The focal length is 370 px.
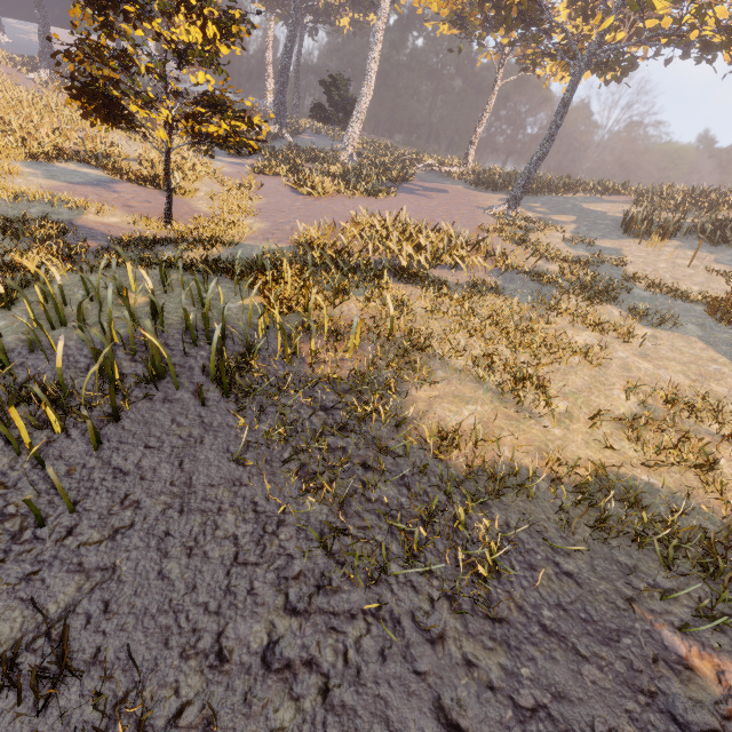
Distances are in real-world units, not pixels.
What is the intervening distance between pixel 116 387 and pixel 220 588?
3793mm

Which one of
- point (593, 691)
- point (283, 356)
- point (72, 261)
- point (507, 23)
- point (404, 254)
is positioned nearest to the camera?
point (593, 691)

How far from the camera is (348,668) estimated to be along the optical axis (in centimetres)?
315

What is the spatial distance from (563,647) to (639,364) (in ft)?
22.6

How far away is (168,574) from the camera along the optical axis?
11.8ft

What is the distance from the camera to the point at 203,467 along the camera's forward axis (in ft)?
15.4

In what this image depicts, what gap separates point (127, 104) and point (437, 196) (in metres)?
18.9

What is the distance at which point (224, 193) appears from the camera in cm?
1803

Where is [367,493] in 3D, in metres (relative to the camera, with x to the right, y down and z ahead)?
(0.02, 1.62, 4.65)

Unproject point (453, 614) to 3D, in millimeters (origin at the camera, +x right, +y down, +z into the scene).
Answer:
(849, 2415, 3553)

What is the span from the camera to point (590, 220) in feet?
68.5

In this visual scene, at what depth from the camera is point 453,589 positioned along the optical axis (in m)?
3.78

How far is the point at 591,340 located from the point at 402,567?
773 centimetres

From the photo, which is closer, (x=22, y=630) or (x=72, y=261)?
(x=22, y=630)

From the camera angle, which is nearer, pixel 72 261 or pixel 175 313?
pixel 175 313

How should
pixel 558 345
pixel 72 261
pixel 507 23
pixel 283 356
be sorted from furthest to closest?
1. pixel 507 23
2. pixel 72 261
3. pixel 558 345
4. pixel 283 356

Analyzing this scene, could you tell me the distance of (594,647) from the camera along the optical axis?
3.46m

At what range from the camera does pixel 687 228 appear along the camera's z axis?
17.9 metres

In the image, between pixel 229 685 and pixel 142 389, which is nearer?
pixel 229 685

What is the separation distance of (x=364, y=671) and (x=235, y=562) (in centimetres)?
160

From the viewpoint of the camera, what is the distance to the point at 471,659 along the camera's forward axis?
3.29m

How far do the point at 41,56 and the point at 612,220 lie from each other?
211 ft

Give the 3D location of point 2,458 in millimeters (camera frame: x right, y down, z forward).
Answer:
(-4414, 1119, 4449)
